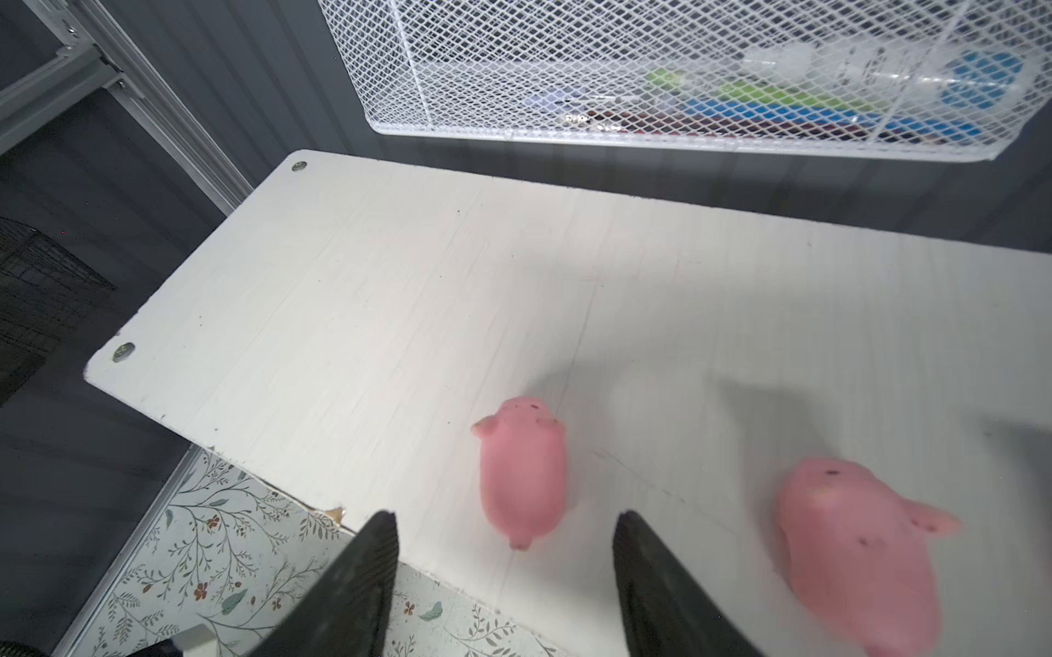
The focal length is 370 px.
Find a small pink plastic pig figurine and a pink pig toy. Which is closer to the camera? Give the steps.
Small pink plastic pig figurine: at (524, 445), depth ≈ 12.5 cm
Pink pig toy: at (860, 566), depth ≈ 9.6 cm
Comparison: 9.6 < 12.5
Answer: pink pig toy
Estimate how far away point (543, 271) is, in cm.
19.4
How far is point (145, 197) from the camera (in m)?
0.523
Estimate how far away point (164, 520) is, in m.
0.518
